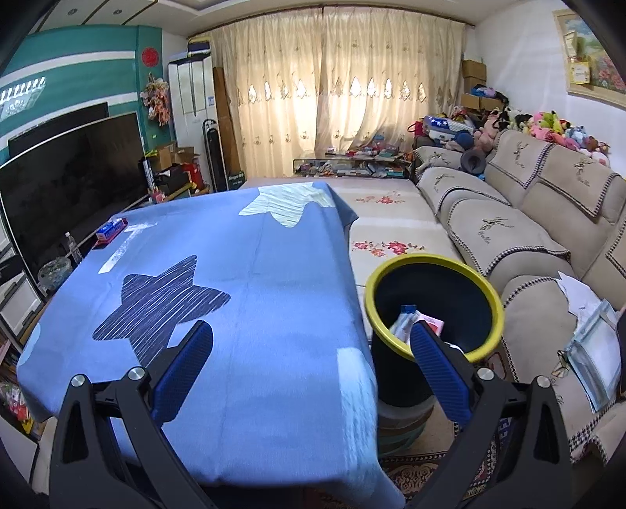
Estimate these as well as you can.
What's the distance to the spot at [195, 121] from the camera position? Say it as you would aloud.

Two hundred eighteen centimetres

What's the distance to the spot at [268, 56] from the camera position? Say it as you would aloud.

Two hundred eleven centimetres

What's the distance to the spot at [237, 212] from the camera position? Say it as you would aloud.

Fifty-one centimetres

